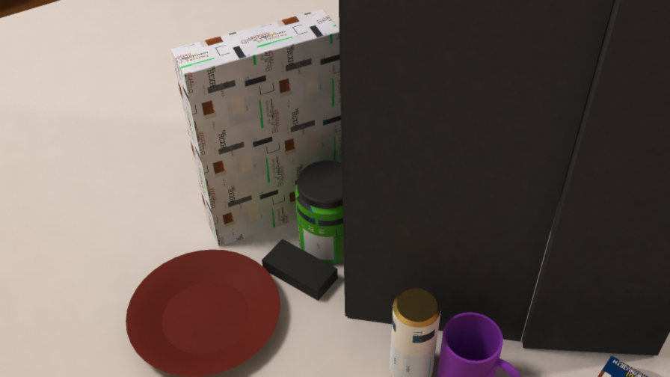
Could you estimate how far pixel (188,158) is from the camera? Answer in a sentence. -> From where the picture was taken, pixel (188,158) is about 122.0 centimeters away.
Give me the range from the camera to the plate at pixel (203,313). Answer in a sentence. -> The distance from the camera to the plate at pixel (203,313) is 100.7 centimeters.
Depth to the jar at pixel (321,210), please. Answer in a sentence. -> The distance from the camera to the jar at pixel (321,210) comes out to 98.6 centimeters.
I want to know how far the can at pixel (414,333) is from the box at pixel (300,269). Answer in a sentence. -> The distance of the can at pixel (414,333) from the box at pixel (300,269) is about 23.5 centimeters.
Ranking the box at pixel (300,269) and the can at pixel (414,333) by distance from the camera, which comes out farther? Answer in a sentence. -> Comparing the can at pixel (414,333) and the box at pixel (300,269), the more distant object is the box.
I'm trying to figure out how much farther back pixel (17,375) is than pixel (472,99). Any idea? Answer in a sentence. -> With pixel (472,99) set to zero depth, pixel (17,375) sits at 23.9 centimeters.
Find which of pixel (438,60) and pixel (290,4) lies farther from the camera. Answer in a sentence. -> Between pixel (438,60) and pixel (290,4), the more distant from the lens is pixel (290,4).
